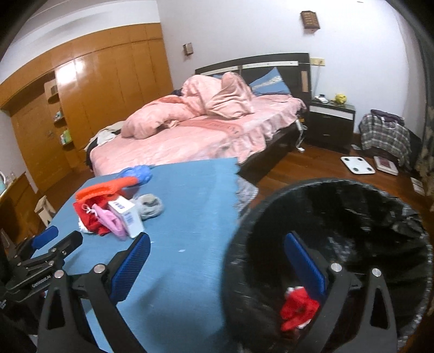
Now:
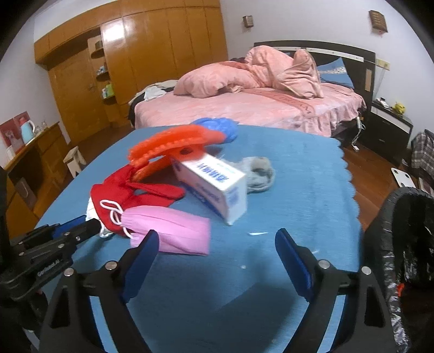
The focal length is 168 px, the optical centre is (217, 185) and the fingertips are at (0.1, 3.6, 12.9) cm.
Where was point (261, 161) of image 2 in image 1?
[147, 197]
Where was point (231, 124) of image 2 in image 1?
[145, 169]
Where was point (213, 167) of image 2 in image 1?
[120, 203]
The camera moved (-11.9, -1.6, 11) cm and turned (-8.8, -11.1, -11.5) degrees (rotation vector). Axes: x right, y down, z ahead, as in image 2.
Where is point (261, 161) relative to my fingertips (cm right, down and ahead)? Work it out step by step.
In image 1: (147, 197)
Lens distortion: too large to triangulate
Depth: about 19.3 cm
Right of the camera: about 5.2 cm
Down from the camera: about -2.9 cm
Offset = (right, down, depth) - fingertips = (5.2, -2.9, 19.3) - (0.1, 3.6, 12.9) = (5.1, -6.5, 6.4) cm
Would closing now pinch that exact spot? no
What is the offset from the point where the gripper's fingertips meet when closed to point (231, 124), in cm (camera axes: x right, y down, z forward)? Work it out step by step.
In image 1: (145, 169)
Lens distortion: too large to triangulate
Depth: about 31.1 cm
Right of the camera: about 2.8 cm
Down from the camera: about -11.9 cm
Offset = (right, down, depth) - fingertips = (2.8, -11.9, 31.1) - (0.1, 3.6, 12.9) = (2.7, -15.5, 18.2) cm
Would closing now pinch that exact spot? no
